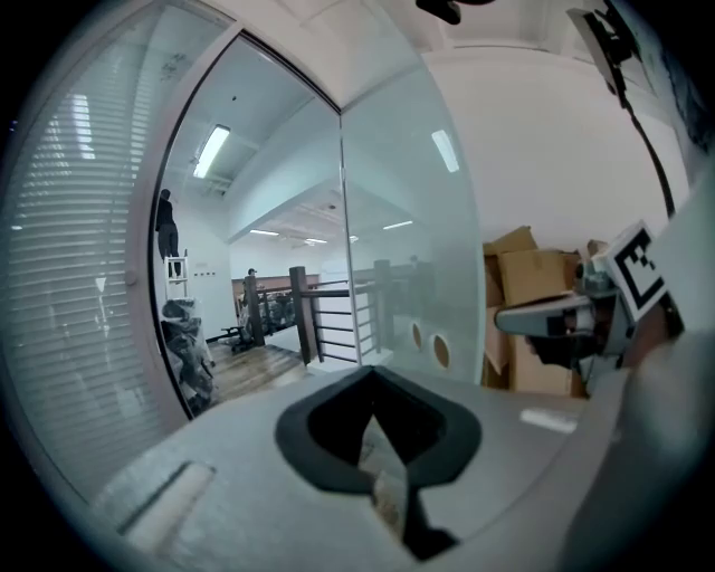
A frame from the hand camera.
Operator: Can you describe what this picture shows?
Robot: A fisheye view from a gripper shows a glass doorway leading to an area with a dark railing and a person up on a ladder, with cardboard boxes stacked against a white wall on the right.
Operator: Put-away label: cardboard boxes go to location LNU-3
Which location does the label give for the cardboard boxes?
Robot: The label says the cardboard boxes go to location LNU-3.
Operator: Between point (238, 337) and point (305, 360), what's closest to the camera?
Robot: point (305, 360)
Operator: What's nearer the camera in this picture, point (283, 261) or point (503, 378)?
Robot: point (503, 378)
Operator: What's the depth to the railing at (324, 317)? Use centimetres. Roughly is fine. Number only.
Robot: 174
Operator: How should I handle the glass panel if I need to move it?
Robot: Slowly and gently, avoiding knocks.
Operator: Can you tell how far point (488, 206) is from the camera? Use centimetres. Roughly is fine. Number only.
Robot: 73
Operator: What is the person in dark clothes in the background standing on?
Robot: The person is standing on a white ladder.
